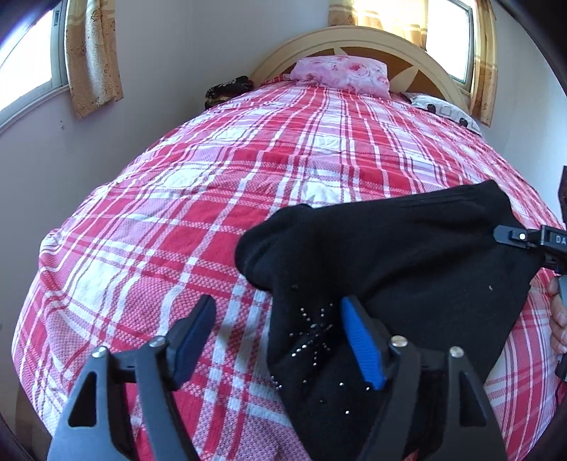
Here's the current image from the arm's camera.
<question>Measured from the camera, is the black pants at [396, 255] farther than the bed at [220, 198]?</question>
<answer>No.</answer>
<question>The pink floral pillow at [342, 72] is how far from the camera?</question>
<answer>Approximately 82.9cm.</answer>
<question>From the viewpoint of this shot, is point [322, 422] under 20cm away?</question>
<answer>Yes.</answer>
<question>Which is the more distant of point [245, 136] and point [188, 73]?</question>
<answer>Point [188, 73].</answer>
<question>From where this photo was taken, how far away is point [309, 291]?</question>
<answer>Approximately 10.1cm.</answer>
